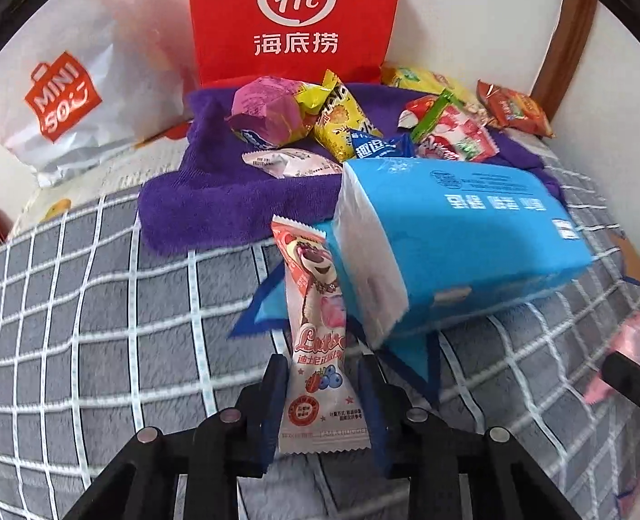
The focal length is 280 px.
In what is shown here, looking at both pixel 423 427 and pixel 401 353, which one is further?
pixel 401 353

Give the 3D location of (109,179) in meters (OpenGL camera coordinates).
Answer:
(-0.218, 0.092, -0.223)

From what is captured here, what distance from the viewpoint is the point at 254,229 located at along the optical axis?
0.533ft

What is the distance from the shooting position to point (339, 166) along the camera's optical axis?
0.657ft

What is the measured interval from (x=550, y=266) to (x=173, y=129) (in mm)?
382

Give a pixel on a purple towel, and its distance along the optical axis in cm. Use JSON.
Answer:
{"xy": [218, 194], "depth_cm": 14.5}

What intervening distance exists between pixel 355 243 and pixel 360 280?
19 mm

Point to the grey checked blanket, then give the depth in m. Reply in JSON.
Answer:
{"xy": [100, 317], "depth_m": 0.131}

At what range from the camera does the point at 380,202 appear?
0.116 metres

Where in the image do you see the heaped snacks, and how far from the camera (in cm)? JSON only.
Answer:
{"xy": [341, 117], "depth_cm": 20.8}

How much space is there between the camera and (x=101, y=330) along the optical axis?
126 mm

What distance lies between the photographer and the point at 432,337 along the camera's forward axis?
0.456 ft

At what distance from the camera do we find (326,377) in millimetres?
109

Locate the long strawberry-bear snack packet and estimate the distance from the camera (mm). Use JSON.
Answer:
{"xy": [316, 340], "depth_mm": 114}

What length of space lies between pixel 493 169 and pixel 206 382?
0.669 feet

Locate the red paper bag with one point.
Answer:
[295,26]

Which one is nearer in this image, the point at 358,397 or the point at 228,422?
the point at 228,422

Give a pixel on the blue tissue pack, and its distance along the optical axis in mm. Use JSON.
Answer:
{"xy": [459, 240], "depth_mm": 106}

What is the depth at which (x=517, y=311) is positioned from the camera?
0.494ft

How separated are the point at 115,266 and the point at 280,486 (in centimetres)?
16.6

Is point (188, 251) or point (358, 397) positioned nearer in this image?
point (358, 397)

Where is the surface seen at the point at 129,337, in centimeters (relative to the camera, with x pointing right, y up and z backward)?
(-10.9, -4.1, -12.8)

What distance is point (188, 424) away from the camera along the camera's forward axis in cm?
10.4
